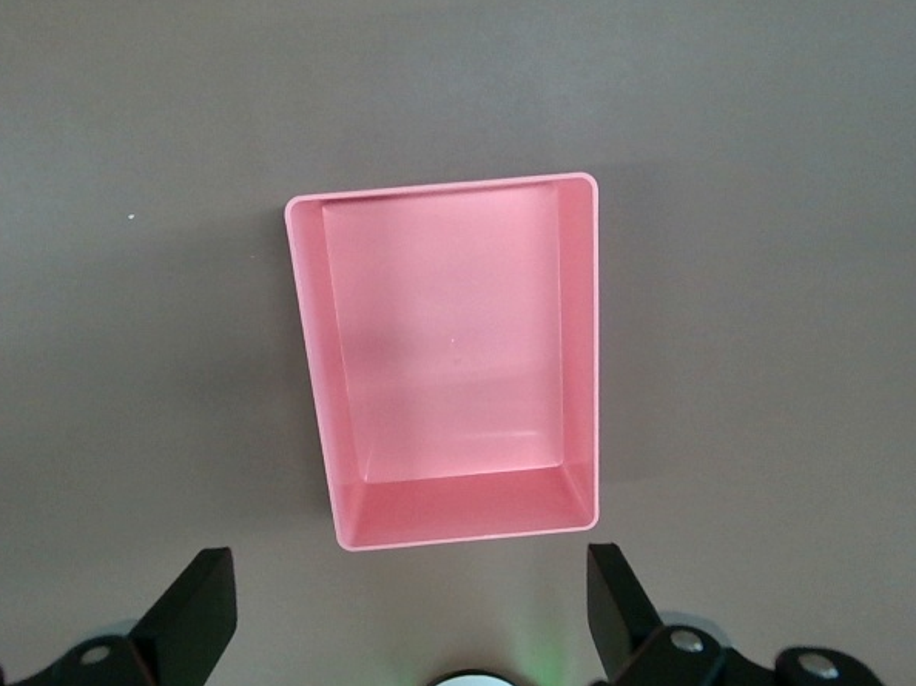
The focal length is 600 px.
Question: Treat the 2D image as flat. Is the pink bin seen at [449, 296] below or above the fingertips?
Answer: Above

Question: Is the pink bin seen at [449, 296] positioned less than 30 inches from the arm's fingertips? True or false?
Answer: True

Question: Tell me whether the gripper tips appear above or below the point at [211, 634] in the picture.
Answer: Above

